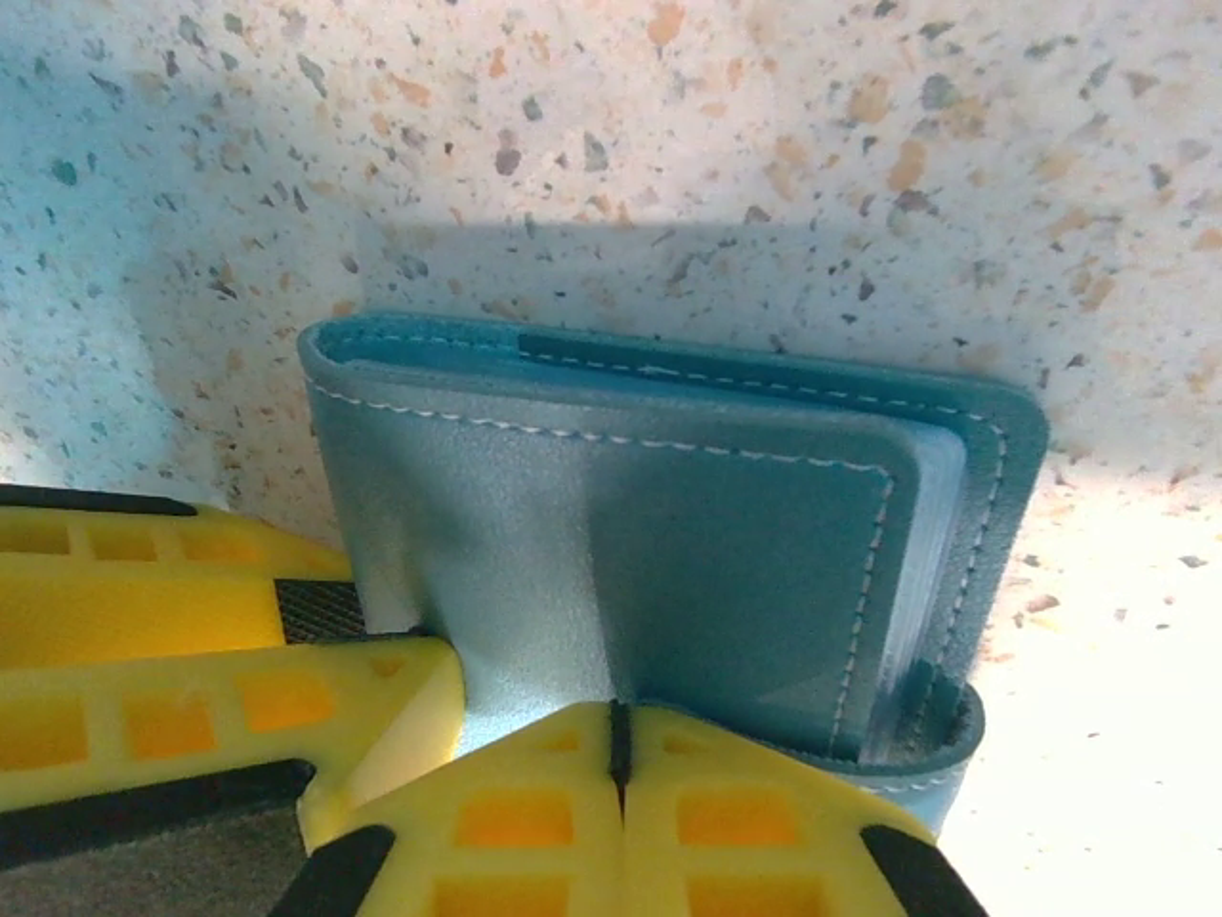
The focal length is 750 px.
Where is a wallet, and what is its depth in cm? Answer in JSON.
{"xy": [753, 543], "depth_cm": 7.4}
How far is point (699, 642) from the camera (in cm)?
8.3
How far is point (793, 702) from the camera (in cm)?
8.3
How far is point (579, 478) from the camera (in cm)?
7.6
